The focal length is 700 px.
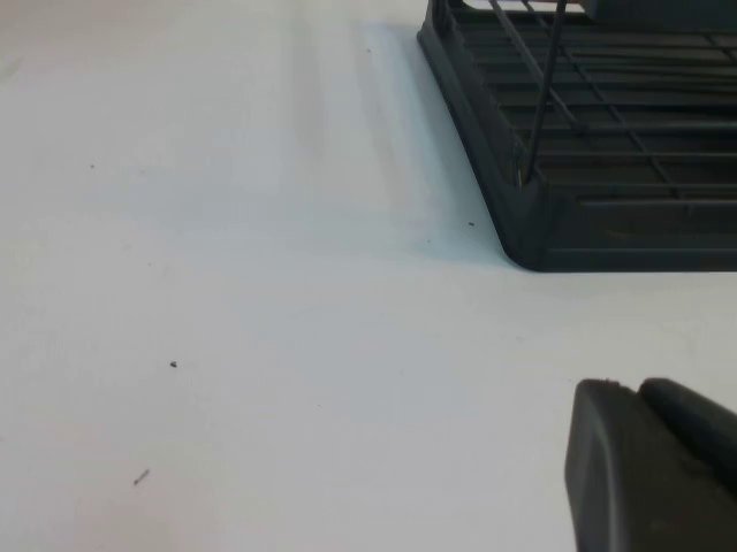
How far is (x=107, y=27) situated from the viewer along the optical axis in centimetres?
56.1

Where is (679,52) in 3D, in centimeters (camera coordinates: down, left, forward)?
(-17.8, -24.3, 53.7)

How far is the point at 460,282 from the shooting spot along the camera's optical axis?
1.092ft

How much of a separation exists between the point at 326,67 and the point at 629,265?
27.8 centimetres

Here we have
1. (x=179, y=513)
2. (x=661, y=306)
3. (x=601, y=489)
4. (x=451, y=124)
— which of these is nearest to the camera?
(x=601, y=489)

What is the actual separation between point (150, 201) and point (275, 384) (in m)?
0.150

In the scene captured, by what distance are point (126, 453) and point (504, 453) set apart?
13.7 centimetres

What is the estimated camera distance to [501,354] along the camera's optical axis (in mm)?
298

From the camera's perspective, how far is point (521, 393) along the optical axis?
0.928 ft

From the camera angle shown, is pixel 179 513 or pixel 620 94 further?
pixel 620 94

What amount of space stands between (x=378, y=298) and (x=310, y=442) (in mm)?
86

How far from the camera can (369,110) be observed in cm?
46.4

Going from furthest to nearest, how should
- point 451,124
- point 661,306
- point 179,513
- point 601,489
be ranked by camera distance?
point 451,124 > point 661,306 > point 179,513 > point 601,489

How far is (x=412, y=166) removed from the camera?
16.22 inches

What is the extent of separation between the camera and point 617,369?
29.6 cm

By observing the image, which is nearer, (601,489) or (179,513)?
(601,489)

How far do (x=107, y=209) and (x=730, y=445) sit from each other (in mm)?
336

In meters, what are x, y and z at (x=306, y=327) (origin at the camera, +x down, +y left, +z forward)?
(0.018, 0.024, 0.304)

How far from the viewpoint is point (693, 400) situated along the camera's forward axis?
104 mm

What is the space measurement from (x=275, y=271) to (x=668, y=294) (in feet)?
0.611

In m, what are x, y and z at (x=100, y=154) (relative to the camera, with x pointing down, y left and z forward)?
(-0.076, 0.152, 0.409)

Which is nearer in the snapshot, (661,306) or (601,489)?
(601,489)

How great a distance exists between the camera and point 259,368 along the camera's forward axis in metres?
0.284
